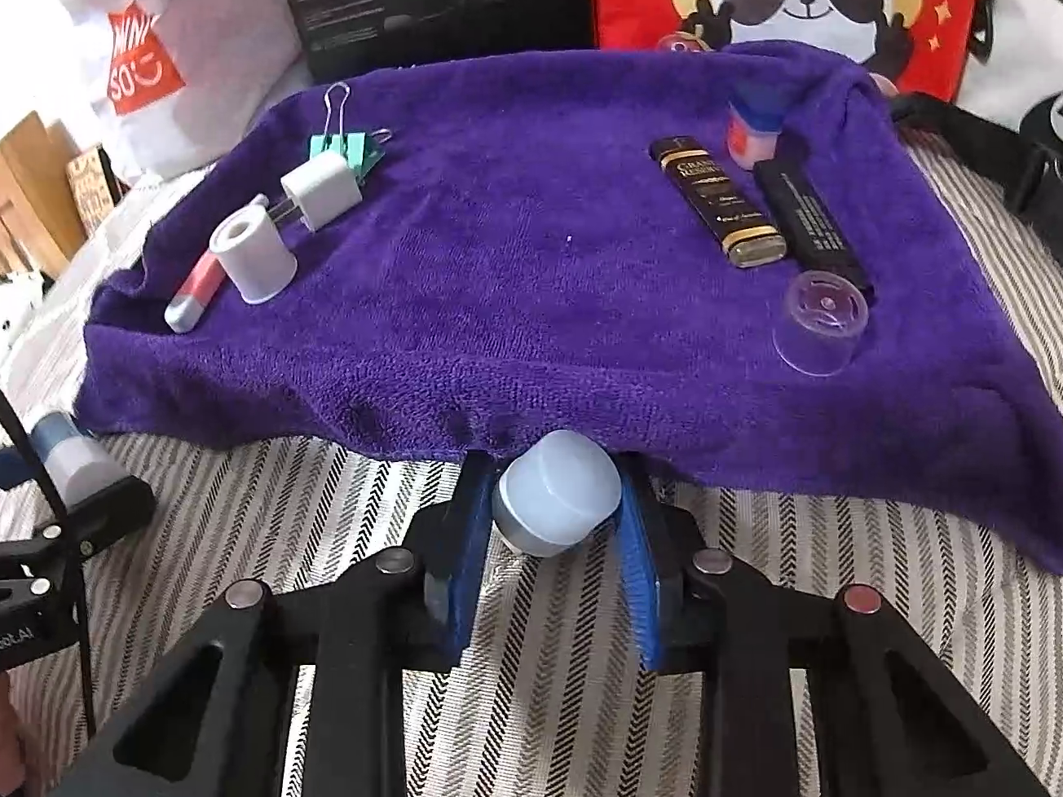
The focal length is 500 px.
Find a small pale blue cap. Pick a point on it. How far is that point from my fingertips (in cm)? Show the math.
Where the fingertips would meet: at (557, 475), depth ≈ 12.9 cm
Small pale blue cap: at (557, 502), depth ≈ 9.8 cm
Ahead = object depth − fingertip depth = 9.8 − 12.9 = -3.1 cm
Right of the fingertips ≈ 0.0 cm
Down from the fingertips ≈ -0.3 cm
Distance = √(ahead² + right² + down²) = √((-3.1)² + 0.0² + (-0.3)²) = 3.1 cm
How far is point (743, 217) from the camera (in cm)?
16.5
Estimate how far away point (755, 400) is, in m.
0.094
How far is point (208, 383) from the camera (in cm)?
12.7
